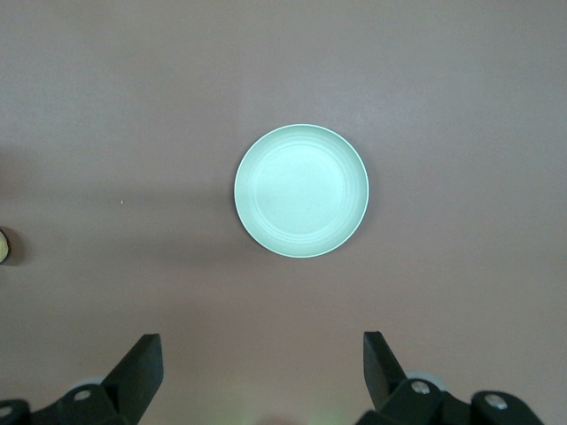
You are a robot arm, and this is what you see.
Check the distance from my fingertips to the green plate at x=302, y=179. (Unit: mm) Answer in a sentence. The green plate at x=302, y=179 is 438 millimetres away.
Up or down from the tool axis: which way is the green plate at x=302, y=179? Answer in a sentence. Go up.
